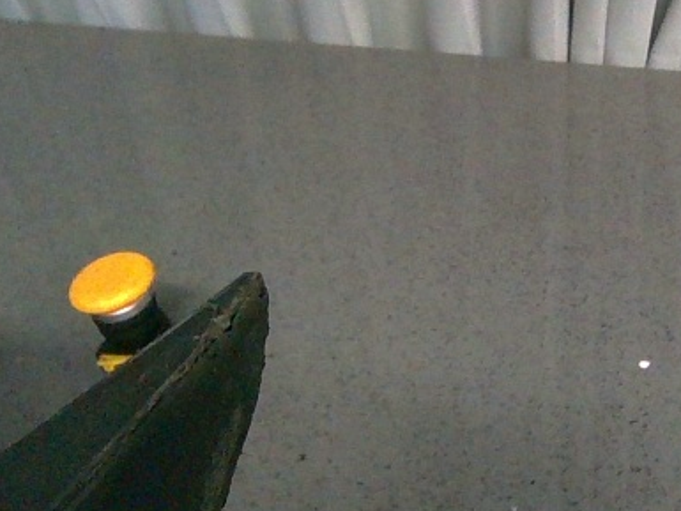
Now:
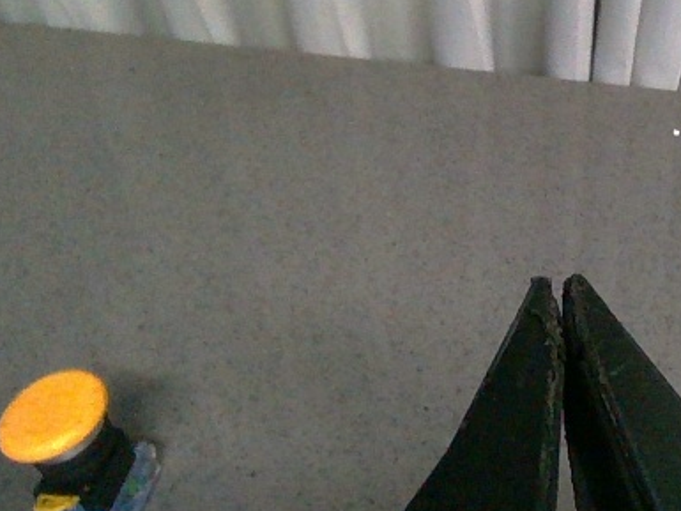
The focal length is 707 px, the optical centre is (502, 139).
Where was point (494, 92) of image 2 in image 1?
[481, 71]
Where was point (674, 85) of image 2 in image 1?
[642, 63]
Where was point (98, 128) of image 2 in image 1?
[130, 105]
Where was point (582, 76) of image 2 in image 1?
[561, 58]
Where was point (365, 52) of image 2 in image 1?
[367, 41]
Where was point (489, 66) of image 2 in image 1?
[477, 50]
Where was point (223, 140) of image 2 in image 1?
[241, 113]
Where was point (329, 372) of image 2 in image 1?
[335, 283]
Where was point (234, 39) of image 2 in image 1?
[250, 33]
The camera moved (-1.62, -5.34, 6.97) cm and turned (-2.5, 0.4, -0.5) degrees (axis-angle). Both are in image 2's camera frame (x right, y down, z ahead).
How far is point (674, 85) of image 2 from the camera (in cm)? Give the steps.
Same point in image 1: (642, 63)
Lens distortion: small
Corrected for the turn = (642, 63) rotated by (2.5, -0.4, 0.5) degrees = (638, 33)
Disparity in y = 33 - 85 = -52 px
Pixels from centre = 33 - 139 = -106 px
Depth = (focal length × move down - pixels from centre × move ahead) / disparity = (707 × (-5.34) - (-106) × 6.97) / (-52) = (-3775.38 - (-738.82)) / (-52) = -3036.56 / (-52) = 58.4 cm
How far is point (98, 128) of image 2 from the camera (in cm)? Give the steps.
Same point in image 1: (130, 105)
Lens distortion: small
Corrected for the turn = (130, 105) rotated by (2.5, -0.4, 0.5) degrees = (123, 71)
Disparity in y = 71 - 128 = -57 px
Pixels from centre = 71 - 139 = -68 px
Depth = (focal length × move down - pixels from centre × move ahead) / disparity = (707 × (-5.34) - (-68) × 6.97) / (-57) = (-3775.38 - (-473.96)) / (-57) = -3301.42 / (-57) = 57.9 cm
